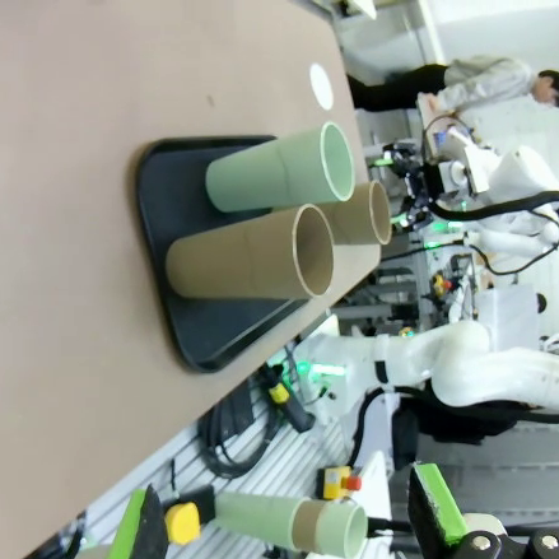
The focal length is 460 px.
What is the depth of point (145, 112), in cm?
45.7
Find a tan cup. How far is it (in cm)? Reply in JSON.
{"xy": [275, 255], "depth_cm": 39.3}
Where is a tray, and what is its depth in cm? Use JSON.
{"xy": [213, 330], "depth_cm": 53.9}
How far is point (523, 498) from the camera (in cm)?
316.7
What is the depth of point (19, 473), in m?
0.321
